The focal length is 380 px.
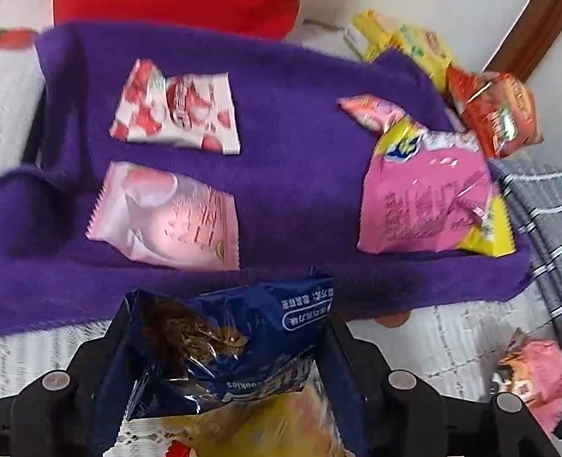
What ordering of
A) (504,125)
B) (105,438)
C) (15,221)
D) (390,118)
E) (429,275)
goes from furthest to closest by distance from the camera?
(504,125) > (390,118) > (429,275) > (15,221) > (105,438)

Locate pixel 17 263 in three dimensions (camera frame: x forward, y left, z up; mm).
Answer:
(120, 99, -15)

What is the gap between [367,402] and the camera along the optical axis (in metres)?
0.075

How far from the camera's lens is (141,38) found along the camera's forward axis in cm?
24.0

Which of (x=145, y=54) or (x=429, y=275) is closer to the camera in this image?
(x=429, y=275)

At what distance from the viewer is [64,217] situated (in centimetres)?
16.2

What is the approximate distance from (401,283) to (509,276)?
0.117 metres

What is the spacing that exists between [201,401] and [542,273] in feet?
1.073

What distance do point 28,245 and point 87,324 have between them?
0.045m

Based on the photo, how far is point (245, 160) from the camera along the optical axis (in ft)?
0.790

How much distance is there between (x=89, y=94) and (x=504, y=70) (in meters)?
0.680

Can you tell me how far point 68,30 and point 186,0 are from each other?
0.108 meters

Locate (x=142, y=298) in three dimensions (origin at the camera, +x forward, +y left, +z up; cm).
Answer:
(9.6, 3.6, -1.9)

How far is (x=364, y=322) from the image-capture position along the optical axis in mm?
209

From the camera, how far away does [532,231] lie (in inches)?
11.97

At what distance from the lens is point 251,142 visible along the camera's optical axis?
252 mm

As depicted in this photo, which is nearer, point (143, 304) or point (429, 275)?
point (143, 304)

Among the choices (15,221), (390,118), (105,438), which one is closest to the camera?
(105,438)

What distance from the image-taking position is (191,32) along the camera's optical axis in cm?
25.6

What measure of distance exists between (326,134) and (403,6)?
0.324 metres

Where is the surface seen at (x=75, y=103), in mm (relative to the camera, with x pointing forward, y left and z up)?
(206, 128, 79)

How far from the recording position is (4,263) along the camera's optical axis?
116 mm

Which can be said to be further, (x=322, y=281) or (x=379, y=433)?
(x=322, y=281)
